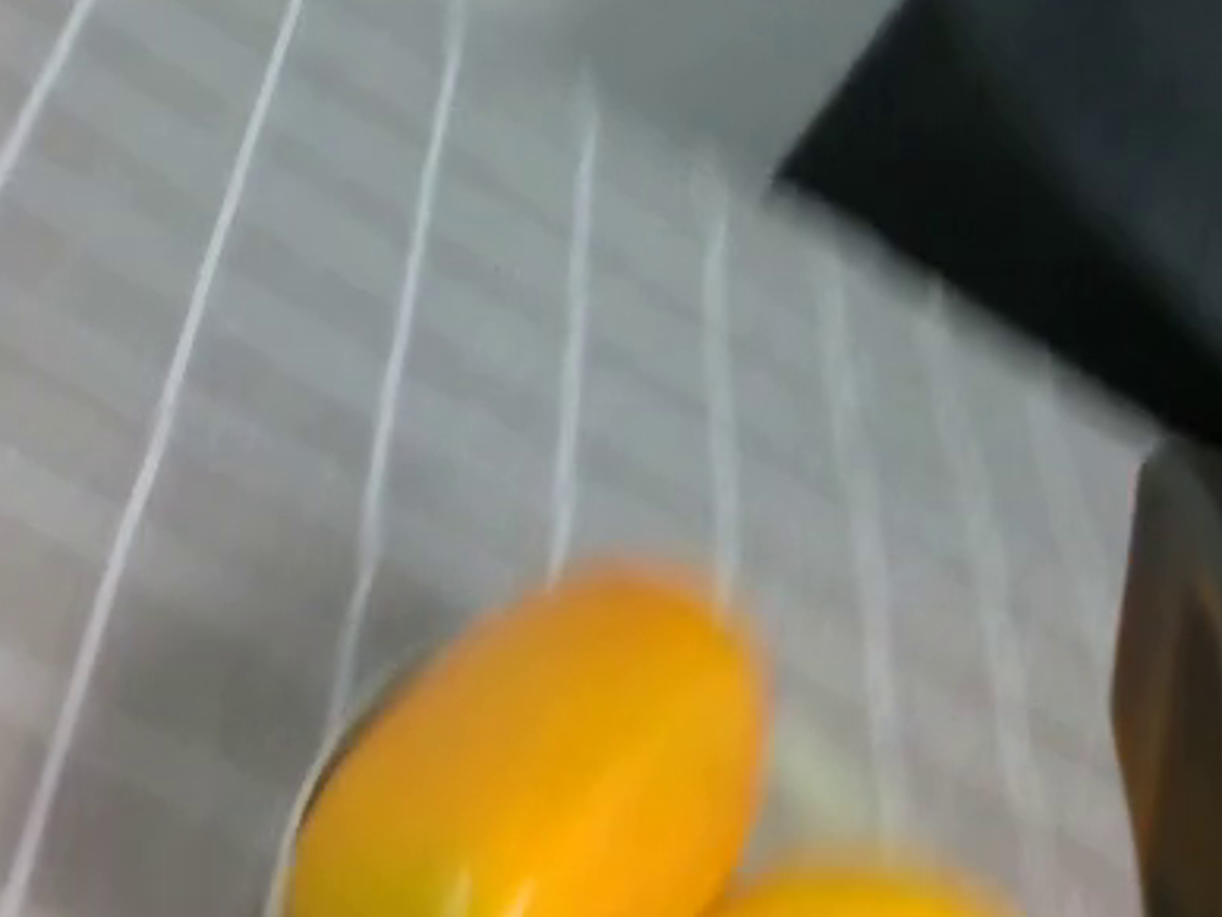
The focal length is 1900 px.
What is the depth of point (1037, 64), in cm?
66.3
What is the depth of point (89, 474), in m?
0.370
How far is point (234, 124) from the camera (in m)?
0.482
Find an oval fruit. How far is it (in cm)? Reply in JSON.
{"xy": [546, 770], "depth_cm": 29.5}
